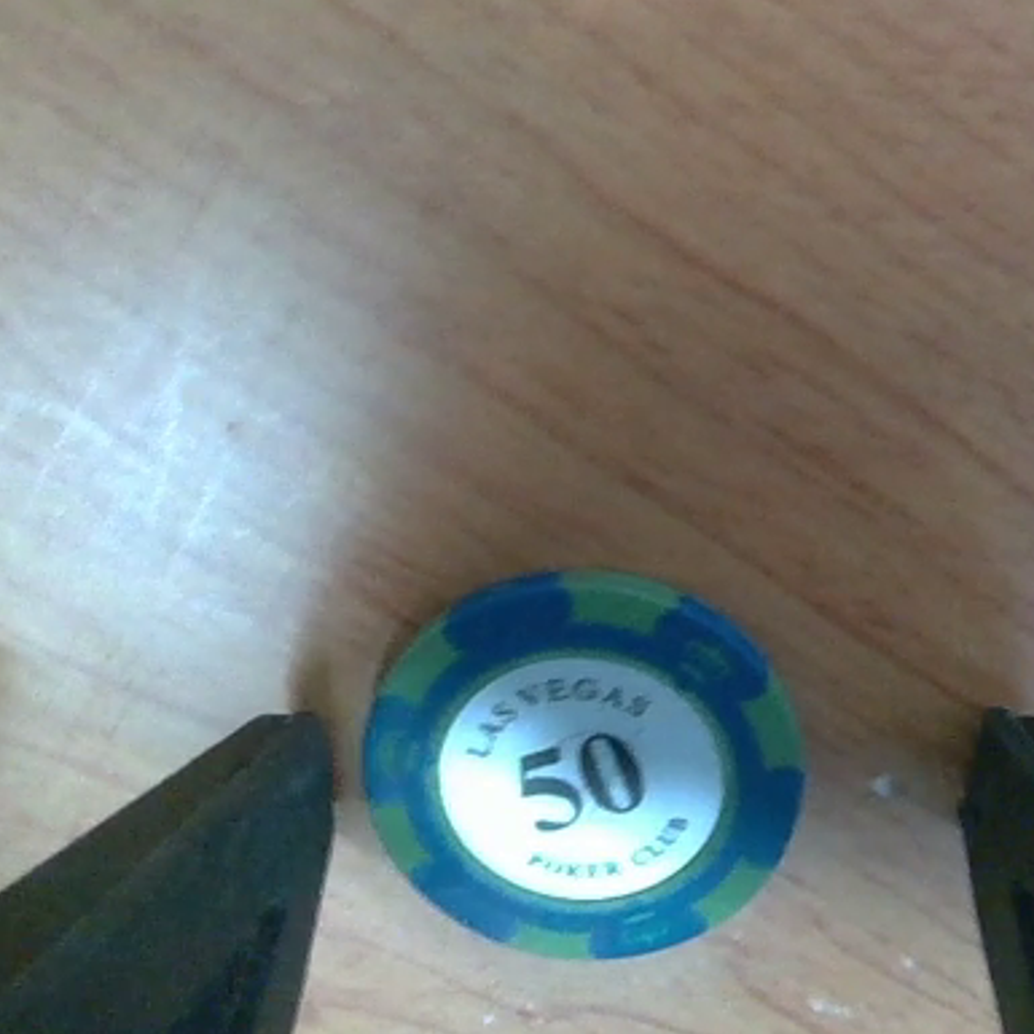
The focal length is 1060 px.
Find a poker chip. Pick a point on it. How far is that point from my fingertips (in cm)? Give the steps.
Where the fingertips would meet: at (646, 771), depth ≈ 9.5 cm
Poker chip: at (584, 742), depth ≈ 9.3 cm
Forward = object depth − fingertip depth = 9.3 − 9.5 = -0.2 cm
Right of the fingertips ≈ -0.6 cm
Down from the fingertips ≈ -0.3 cm
Distance = √(forward² + right² + down²) = √((-0.2)² + (-0.6)² + (-0.3)²) = 0.7 cm
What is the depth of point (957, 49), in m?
0.080
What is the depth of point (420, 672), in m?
0.092
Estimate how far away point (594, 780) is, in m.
0.094
